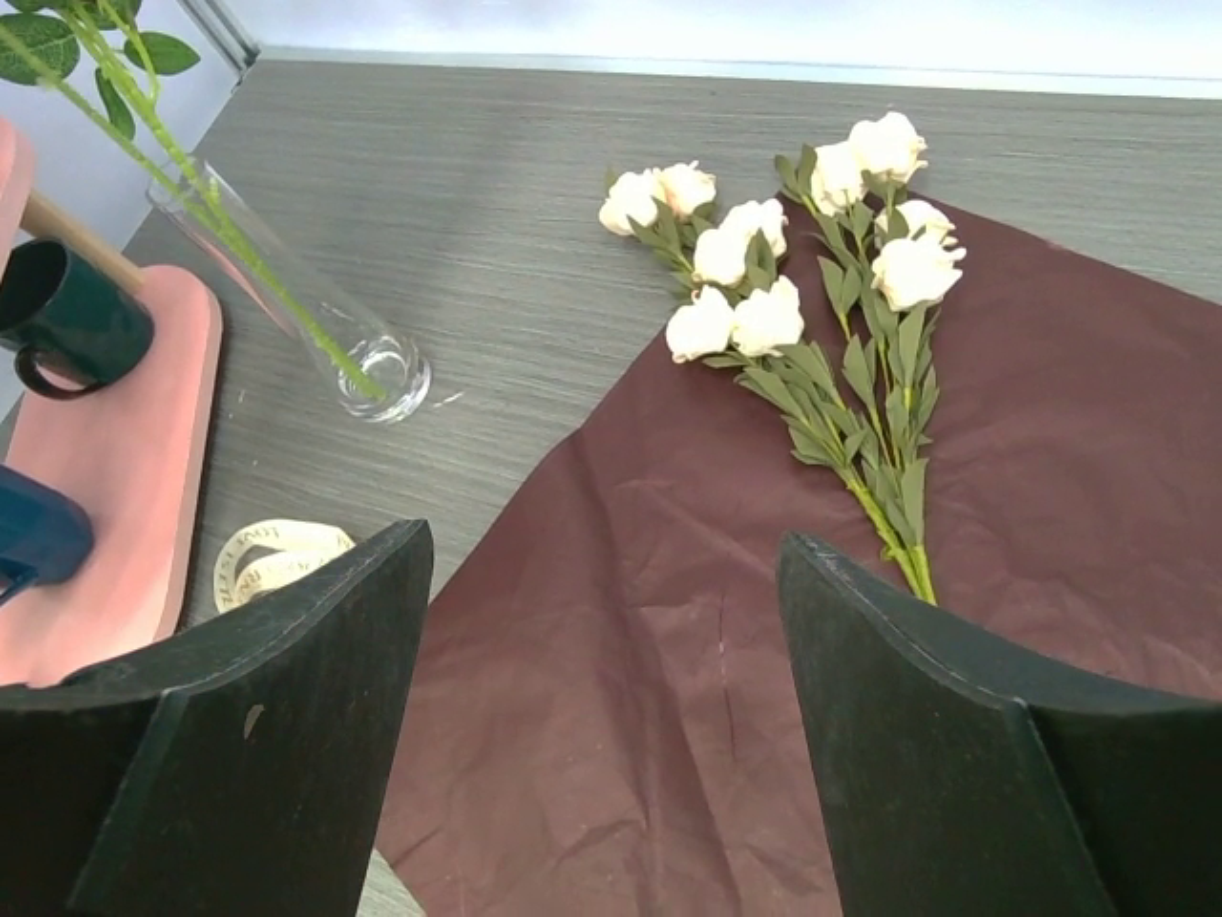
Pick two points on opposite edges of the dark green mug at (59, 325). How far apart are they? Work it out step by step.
True size ~ 9.6 cm
Opposite edges: (19, 376), (102, 273)
Size in the image = sqrt((102 - 19)**2 + (376 - 273)**2) = 132 px
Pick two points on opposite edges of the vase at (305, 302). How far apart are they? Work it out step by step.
True size ~ 21.4 cm
Opposite edges: (172, 168), (413, 410)
Size in the image = sqrt((413 - 172)**2 + (410 - 168)**2) = 342 px
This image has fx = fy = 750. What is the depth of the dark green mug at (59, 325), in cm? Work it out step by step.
Distance from the camera = focal length * true size / size in the image = 750 * 9.6 / 132 = 54.5 cm
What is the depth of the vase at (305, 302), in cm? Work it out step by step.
Distance from the camera = focal length * true size / size in the image = 750 * 21.4 / 342 = 46.9 cm
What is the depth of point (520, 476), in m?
0.493
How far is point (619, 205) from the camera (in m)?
0.498
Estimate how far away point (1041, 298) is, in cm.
44.7
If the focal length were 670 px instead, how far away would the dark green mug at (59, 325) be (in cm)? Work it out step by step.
Distance from the camera = focal length * true size / size in the image = 670 * 9.6 / 132 = 48.7 cm
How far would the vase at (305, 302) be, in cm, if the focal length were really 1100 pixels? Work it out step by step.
Distance from the camera = focal length * true size / size in the image = 1100 * 21.4 / 342 = 68.8 cm
